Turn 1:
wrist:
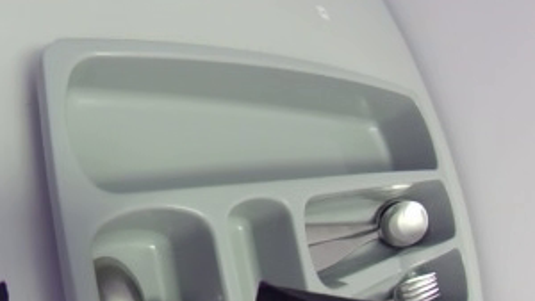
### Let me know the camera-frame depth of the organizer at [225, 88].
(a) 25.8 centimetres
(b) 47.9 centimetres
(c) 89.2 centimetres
(a)

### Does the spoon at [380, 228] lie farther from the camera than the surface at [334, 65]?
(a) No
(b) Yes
(a)

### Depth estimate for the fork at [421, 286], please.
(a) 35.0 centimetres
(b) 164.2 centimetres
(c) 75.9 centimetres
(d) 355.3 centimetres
(a)

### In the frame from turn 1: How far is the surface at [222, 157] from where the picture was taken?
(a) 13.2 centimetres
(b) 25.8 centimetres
(b)

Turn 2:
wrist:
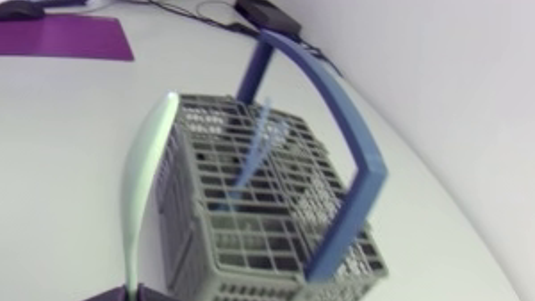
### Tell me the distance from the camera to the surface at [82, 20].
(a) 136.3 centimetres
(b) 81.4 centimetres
(b)

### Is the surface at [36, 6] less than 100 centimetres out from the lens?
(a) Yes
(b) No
(a)

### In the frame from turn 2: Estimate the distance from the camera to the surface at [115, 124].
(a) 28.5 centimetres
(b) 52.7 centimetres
(b)

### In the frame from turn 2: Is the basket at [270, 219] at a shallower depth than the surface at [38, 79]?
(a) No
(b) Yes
(b)

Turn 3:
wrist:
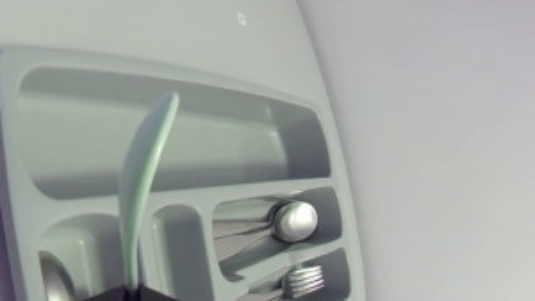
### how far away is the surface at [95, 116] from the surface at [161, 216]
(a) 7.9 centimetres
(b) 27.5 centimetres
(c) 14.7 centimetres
(a)

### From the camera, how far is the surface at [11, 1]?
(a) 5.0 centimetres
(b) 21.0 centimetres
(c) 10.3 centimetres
(b)

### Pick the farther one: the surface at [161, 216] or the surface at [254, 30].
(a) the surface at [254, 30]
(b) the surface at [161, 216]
(a)

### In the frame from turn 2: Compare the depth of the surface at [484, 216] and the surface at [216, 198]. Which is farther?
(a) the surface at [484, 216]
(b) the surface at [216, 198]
(a)

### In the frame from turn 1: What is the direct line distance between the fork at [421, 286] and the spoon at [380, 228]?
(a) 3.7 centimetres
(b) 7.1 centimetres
(b)

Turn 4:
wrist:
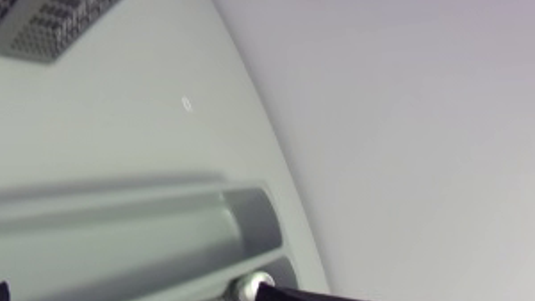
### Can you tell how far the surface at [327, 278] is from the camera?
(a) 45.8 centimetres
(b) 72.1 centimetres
(b)

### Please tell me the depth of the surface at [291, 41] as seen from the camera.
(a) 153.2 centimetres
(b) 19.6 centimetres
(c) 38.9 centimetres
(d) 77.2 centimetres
(d)

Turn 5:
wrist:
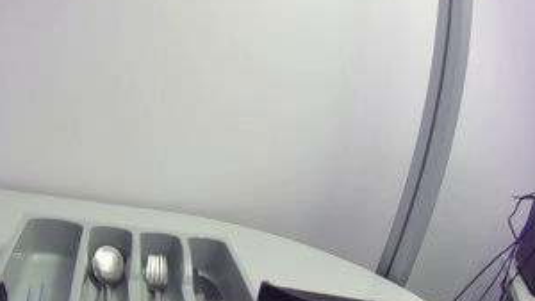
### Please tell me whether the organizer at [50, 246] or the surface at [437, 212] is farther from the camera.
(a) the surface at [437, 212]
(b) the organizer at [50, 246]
(a)

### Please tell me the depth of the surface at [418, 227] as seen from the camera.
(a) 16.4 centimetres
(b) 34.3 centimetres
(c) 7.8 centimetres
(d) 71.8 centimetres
(d)

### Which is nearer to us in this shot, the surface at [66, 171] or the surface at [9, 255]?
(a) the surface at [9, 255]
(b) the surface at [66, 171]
(a)

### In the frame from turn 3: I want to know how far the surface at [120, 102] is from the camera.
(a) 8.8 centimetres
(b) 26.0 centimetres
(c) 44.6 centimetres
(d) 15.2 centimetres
(b)

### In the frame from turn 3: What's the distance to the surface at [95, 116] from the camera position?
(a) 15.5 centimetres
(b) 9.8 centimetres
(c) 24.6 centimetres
(c)

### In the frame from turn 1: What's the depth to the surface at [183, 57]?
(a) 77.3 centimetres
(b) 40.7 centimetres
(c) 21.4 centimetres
(c)

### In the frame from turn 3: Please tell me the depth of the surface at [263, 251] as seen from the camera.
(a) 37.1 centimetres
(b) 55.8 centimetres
(a)

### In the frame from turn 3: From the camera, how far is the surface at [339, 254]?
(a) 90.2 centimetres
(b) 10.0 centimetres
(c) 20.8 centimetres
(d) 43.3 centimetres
(d)

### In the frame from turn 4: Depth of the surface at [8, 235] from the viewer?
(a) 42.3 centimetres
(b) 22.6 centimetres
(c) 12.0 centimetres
(b)

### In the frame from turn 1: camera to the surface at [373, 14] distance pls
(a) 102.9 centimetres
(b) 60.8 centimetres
(b)

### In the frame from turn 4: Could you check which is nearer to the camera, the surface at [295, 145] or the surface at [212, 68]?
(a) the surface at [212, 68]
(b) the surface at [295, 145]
(a)

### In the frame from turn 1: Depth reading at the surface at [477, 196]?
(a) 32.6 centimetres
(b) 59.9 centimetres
(b)

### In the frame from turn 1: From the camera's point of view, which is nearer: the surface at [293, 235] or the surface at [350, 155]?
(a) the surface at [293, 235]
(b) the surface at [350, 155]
(a)

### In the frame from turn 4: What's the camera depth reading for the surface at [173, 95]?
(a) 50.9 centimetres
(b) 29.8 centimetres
(a)

